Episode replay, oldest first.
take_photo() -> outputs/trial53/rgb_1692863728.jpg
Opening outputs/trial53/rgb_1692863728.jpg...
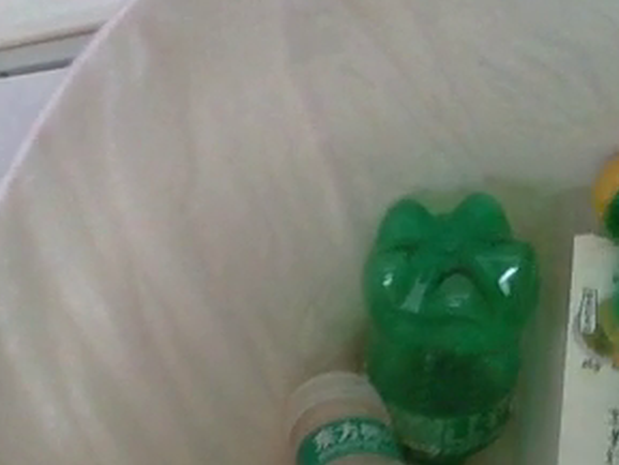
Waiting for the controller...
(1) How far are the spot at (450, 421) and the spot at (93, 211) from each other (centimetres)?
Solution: 16.4
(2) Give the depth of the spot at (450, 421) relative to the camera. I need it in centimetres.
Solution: 32.3
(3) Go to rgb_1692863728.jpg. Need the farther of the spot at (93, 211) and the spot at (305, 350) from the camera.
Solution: spot at (305, 350)
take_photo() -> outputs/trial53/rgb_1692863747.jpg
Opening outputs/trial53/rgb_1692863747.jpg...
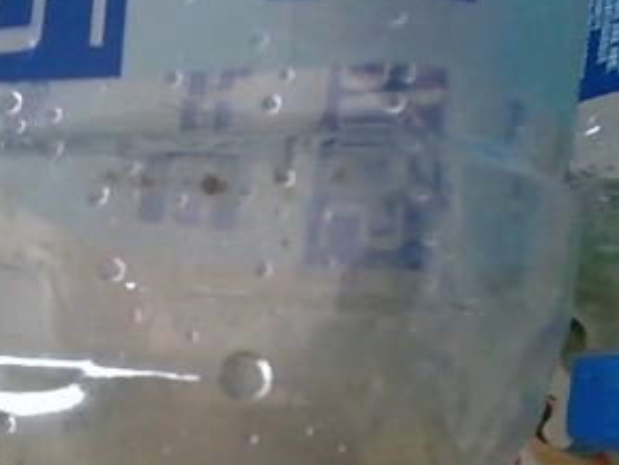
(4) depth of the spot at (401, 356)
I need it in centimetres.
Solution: 7.1
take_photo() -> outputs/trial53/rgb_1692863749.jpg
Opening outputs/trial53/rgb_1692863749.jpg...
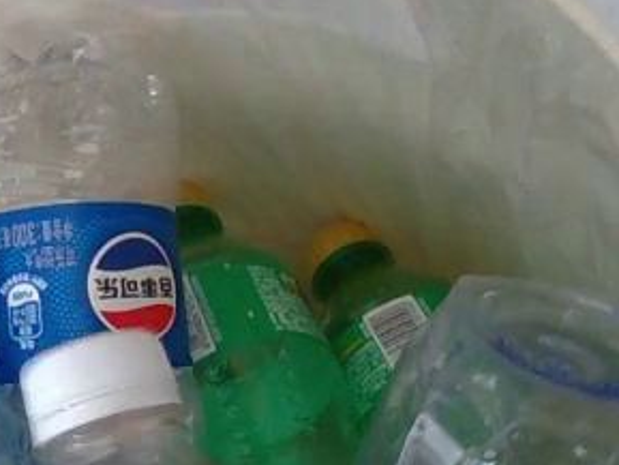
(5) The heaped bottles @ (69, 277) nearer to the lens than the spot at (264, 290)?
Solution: yep
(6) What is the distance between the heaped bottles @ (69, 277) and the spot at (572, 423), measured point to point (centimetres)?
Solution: 11.1
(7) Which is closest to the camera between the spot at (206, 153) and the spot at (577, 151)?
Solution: spot at (577, 151)
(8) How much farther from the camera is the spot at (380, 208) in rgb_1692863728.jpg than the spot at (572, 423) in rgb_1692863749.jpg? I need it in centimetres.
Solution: 17.6
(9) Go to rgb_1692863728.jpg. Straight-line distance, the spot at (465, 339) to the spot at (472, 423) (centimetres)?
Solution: 3.9
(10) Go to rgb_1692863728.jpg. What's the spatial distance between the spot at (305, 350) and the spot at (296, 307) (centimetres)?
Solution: 2.5
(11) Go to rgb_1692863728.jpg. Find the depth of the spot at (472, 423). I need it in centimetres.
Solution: 32.3
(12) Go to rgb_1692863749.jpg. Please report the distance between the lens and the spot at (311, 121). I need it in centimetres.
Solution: 25.2
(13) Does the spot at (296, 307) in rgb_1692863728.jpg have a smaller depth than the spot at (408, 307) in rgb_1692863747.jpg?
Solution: nope
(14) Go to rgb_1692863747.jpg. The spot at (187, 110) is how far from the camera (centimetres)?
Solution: 7.5
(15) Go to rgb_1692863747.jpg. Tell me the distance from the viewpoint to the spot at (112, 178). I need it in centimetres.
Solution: 7.4
